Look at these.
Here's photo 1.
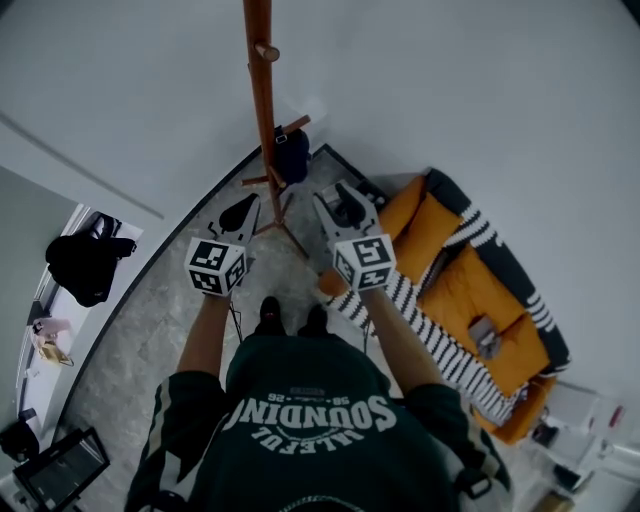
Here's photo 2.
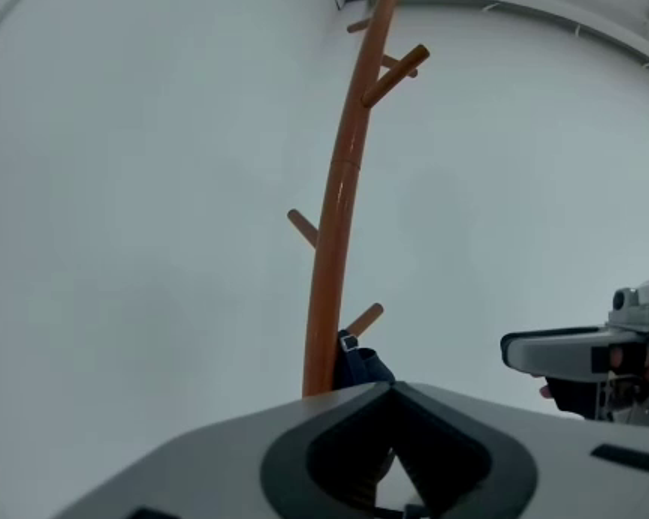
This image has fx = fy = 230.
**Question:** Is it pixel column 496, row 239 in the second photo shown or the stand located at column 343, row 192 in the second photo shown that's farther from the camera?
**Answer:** Pixel column 496, row 239 in the second photo shown, it's more distant.

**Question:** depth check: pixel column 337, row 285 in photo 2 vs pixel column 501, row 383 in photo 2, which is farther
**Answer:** pixel column 501, row 383 in photo 2

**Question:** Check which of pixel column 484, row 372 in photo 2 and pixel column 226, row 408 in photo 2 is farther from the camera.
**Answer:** I think pixel column 226, row 408 in photo 2.

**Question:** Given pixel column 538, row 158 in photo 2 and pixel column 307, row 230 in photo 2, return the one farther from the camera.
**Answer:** Pixel column 538, row 158 in photo 2 is deeper.

